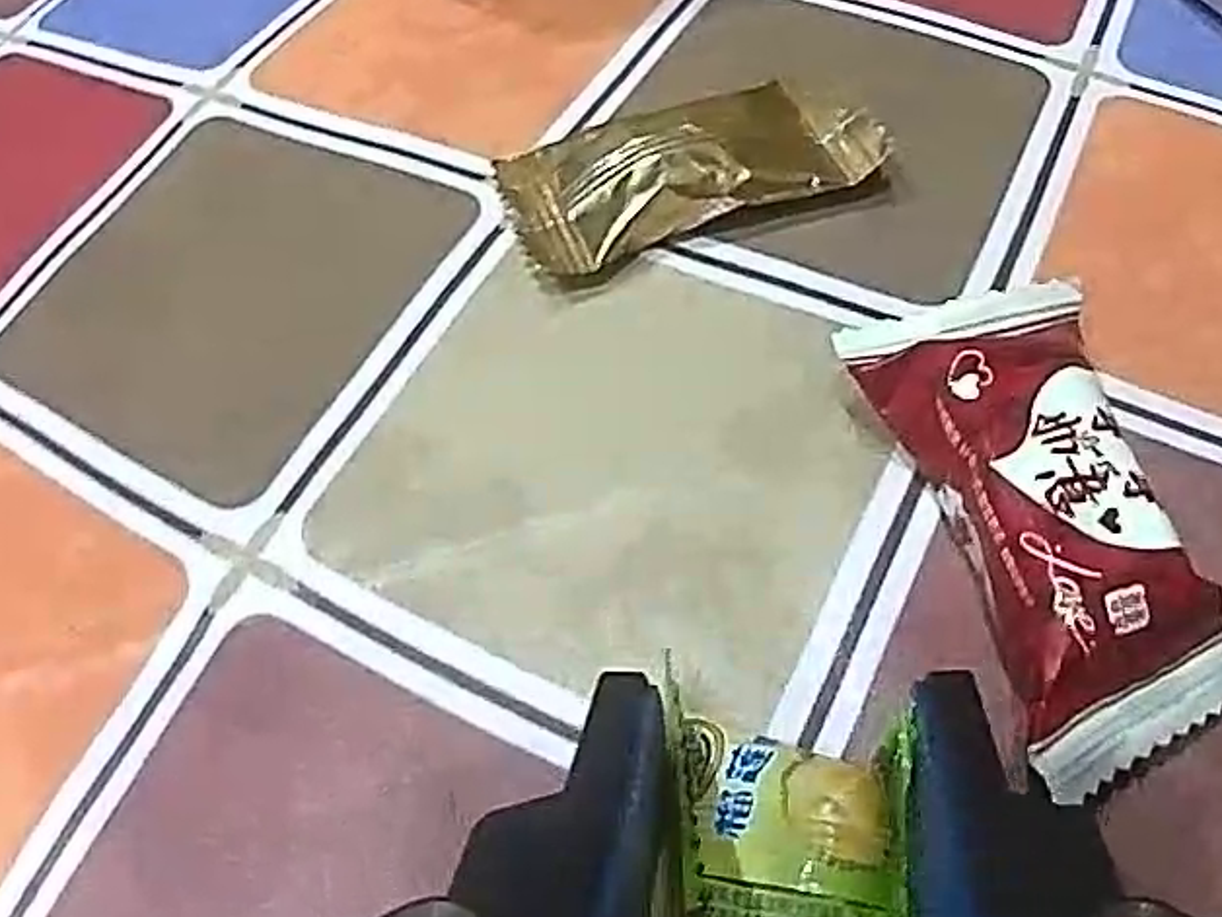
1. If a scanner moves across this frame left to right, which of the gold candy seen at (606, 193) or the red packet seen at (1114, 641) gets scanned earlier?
the gold candy
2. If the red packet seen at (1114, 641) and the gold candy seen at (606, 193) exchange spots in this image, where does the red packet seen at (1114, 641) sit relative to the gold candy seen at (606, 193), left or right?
left
